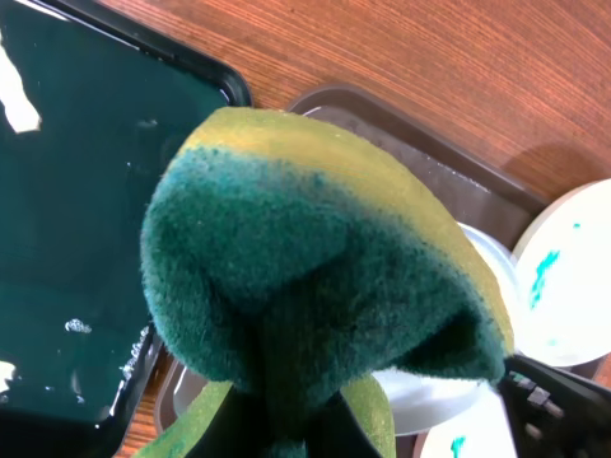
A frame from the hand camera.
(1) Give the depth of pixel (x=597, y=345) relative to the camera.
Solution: About 41.3 centimeters from the camera.
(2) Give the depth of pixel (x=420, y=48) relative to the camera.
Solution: About 31.4 centimeters from the camera.
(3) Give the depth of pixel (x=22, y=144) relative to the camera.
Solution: About 24.0 centimeters from the camera.
